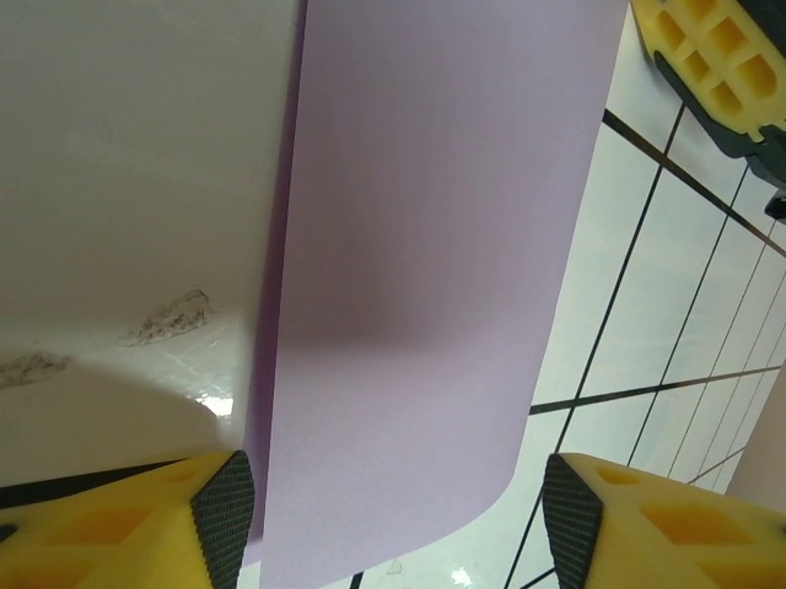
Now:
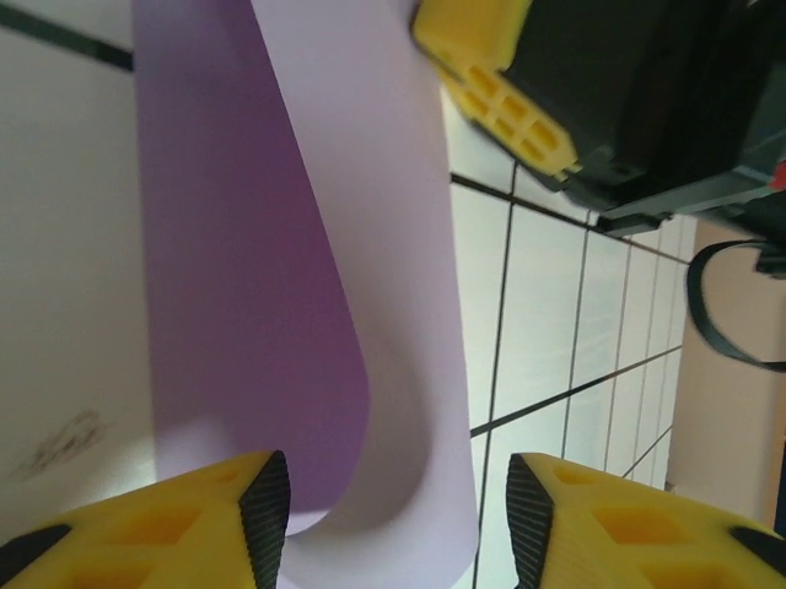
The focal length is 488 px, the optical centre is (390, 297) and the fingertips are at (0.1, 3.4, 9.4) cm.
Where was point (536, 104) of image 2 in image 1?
[763, 34]
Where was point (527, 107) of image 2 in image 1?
[750, 36]
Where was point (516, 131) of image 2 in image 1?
[713, 72]
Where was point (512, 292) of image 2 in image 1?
[634, 268]
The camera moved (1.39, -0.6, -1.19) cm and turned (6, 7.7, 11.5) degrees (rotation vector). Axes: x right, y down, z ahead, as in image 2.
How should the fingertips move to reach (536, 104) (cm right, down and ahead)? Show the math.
Same point in image 1: (763, 34)
Lens distortion: small
Without the rotation = (763, 34) rotated by (-6, -7.7, -11.5) degrees = (607, 60)
Shift in x = 607 − 536 = 71 px
Pixels from centre = 607 − 390 = 217 px
Depth = (focal length × move right − pixels from centre × move ahead) / shift = (488 × 1.39 − 217 × (-1.19)) / 71 = (678.32 − (-258.23)) / 71 = 936.55 / 71 = 13.2 cm
Right of the camera = (x − centre x) × depth / focal length = (536 − 390) × 13.2 / 488 = 3.9 cm
Down from the camera = (y − centre y) × depth / focal length = (104 − 297) × 13.2 / 488 = -5.2 cm
Offset = (right, down, depth) − fingertips = (3.9, -5.2, 13.2) − (0.1, 3.4, 9.4) = (3.8, -8.6, 3.8) cm
Between the fingers? no
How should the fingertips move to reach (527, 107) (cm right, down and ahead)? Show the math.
Same point in image 1: (750, 36)
Lens distortion: small
Without the rotation = (750, 36) rotated by (-6, -7.7, -11.5) degrees = (597, 63)
Shift in x = 597 − 527 = 70 px
Pixels from centre = 597 − 390 = 207 px
Depth = (focal length × move right − pixels from centre × move ahead) / shift = (488 × 1.39 − 207 × (-1.19)) / 70 = (678.32 − (-246.33)) / 70 = 924.65 / 70 = 13.2 cm
Right of the camera = (x − centre x) × depth / focal length = (527 − 390) × 13.2 / 488 = 3.7 cm
Down from the camera = (y − centre y) × depth / focal length = (107 − 297) × 13.2 / 488 = -5.1 cm
Offset = (right, down, depth) − fingertips = (3.7, -5.1, 13.2) − (0.1, 3.4, 9.4) = (3.6, -8.5, 3.8) cm
Between the fingers? no
